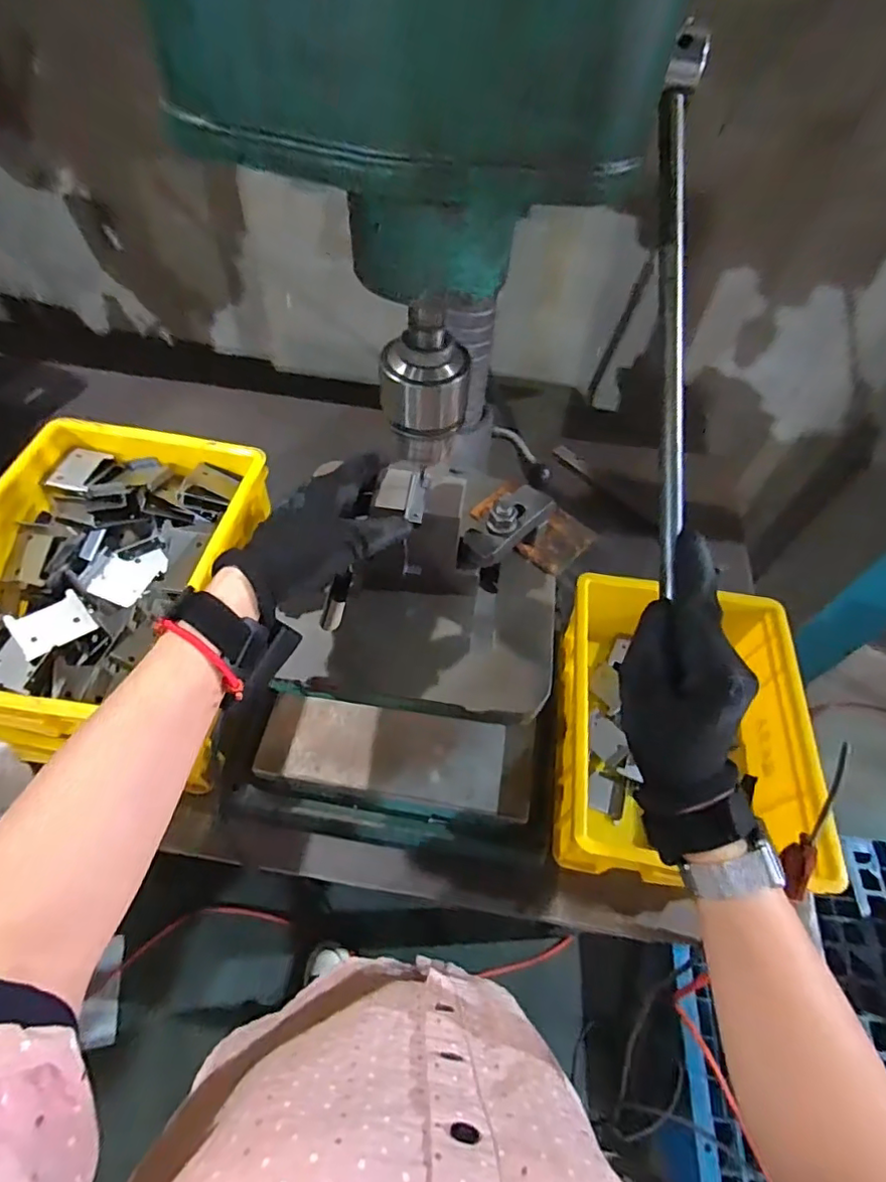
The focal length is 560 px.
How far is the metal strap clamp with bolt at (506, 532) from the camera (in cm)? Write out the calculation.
Endpoints: (459, 567), (542, 491)
True span ≈ 9.6 cm
Span in pixels = sqrt((542 - 459)^2 + (567 - 491)^2) = 113 px
Distance from the camera = focal length * true span / span in pixels = 560 * 9.6 / 113 = 47.6 cm
